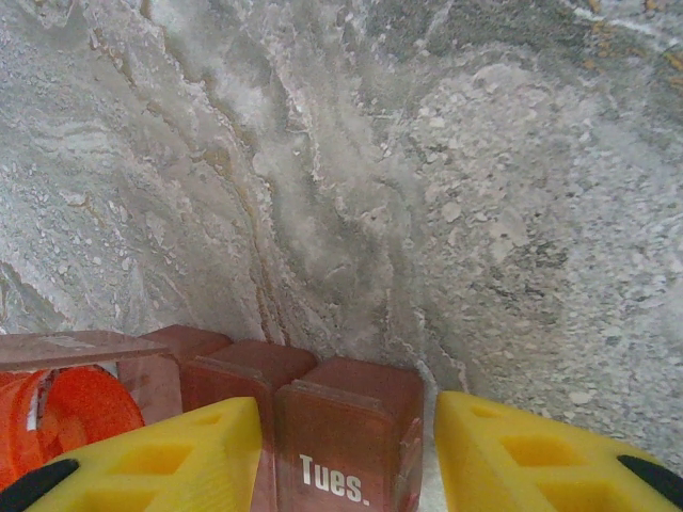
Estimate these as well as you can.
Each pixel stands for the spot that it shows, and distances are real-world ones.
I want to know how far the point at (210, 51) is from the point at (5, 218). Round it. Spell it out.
thirteen centimetres
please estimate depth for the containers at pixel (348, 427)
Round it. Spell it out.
eight centimetres
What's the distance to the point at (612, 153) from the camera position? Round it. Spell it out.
seven centimetres
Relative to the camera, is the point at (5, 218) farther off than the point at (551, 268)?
yes
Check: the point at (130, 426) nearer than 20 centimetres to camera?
yes
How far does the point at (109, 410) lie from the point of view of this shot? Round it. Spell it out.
ten centimetres
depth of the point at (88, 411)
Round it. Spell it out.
ten centimetres
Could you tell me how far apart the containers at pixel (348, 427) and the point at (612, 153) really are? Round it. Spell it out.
seven centimetres
